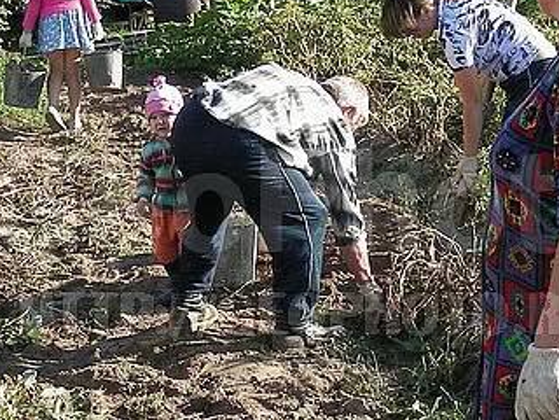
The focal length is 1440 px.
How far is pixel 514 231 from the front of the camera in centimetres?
271

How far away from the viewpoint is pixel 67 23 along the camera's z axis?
898 centimetres

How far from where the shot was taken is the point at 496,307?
110 inches

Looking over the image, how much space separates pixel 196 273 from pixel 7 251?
1396 millimetres

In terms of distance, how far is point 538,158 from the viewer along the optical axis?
8.50 ft

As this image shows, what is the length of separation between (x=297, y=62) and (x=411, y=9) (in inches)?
130

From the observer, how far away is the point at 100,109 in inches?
379

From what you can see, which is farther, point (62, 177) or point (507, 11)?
point (62, 177)

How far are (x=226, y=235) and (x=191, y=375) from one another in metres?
0.84

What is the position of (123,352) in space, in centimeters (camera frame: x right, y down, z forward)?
(-58, 53, 533)

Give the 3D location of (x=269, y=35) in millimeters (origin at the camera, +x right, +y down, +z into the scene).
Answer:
(-60, -1100, 9147)

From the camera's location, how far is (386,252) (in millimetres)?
6106

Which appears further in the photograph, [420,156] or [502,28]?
[420,156]

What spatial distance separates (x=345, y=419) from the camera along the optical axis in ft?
15.4

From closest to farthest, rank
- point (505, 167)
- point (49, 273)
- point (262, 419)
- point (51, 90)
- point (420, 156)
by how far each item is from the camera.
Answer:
1. point (505, 167)
2. point (262, 419)
3. point (49, 273)
4. point (420, 156)
5. point (51, 90)

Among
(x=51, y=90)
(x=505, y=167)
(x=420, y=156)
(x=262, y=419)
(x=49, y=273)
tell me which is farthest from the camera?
(x=51, y=90)

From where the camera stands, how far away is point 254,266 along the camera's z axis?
586 centimetres

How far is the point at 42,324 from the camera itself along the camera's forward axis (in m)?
5.60

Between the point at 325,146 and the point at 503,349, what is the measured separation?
2.41m

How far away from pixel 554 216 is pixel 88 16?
6.91 m

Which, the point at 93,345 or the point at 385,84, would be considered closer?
the point at 93,345

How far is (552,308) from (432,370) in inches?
94.4

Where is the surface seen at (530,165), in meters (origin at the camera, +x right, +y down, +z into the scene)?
(0.46, -0.08, 2.61)
